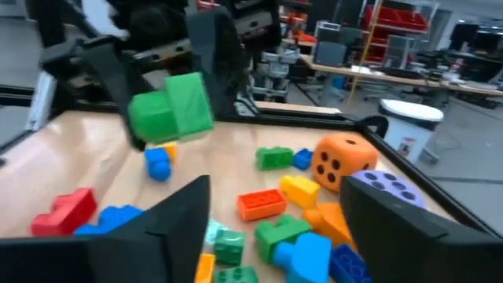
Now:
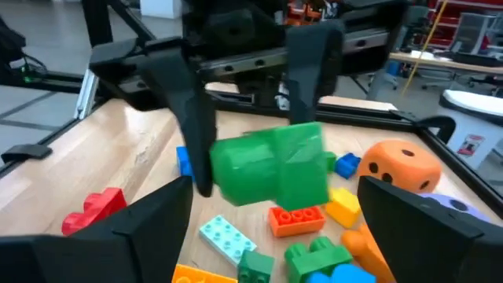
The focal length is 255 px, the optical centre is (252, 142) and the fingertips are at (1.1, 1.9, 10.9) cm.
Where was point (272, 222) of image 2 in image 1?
[240, 207]
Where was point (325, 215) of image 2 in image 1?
[288, 200]
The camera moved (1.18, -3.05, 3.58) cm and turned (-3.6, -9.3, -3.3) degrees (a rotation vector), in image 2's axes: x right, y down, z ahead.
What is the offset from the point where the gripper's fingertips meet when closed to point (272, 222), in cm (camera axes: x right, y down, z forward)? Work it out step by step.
Same point in image 1: (240, 207)
Lens distortion: small
Corrected for the turn = (240, 207) rotated by (3.6, 9.3, 3.3) degrees = (278, 191)
Disparity in y = 191 - 222 = -31 px
Pixels from centre = 191 - 142 = 49 px
Depth = (focal length * move down - pixels from centre * move ahead) / disparity = (255 * (-3.05) - 49 * 3.58) / (-31) = (-777.75 - 175.42) / (-31) = -953.17 / (-31) = 30.7 cm
Right of the camera = (x - centre x) * depth / focal length = (272 - 252) * 30.7 / 255 = 2.4 cm
Down from the camera = (y - centre y) * depth / focal length = (222 - 142) * 30.7 / 255 = 9.6 cm
From the fingertips = (right, down, depth) - fingertips = (2.4, 9.6, 30.7) - (1.1, 1.9, 10.9) = (1.3, 7.7, 19.8) cm
Is that point where the fingertips would close? no
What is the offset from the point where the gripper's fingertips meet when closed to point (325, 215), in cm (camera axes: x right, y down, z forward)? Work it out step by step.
Same point in image 1: (288, 200)
Lens distortion: small
Corrected for the turn = (288, 200) rotated by (3.6, 9.3, 3.3) degrees = (328, 188)
Disparity in y = 188 - 215 = -27 px
Pixels from centre = 188 - 142 = 46 px
Depth = (focal length * move down - pixels from centre * move ahead) / disparity = (255 * (-3.05) - 46 * 3.58) / (-27) = (-777.75 - 164.68) / (-27) = -942.43 / (-27) = 34.9 cm
Right of the camera = (x - centre x) * depth / focal length = (325 - 252) * 34.9 / 255 = 10.0 cm
Down from the camera = (y - centre y) * depth / focal length = (215 - 142) * 34.9 / 255 = 10.0 cm
From the fingertips = (right, down, depth) - fingertips = (10.0, 10.0, 34.9) - (1.1, 1.9, 10.9) = (8.9, 8.1, 24.0) cm
Is that point where the fingertips would close? no
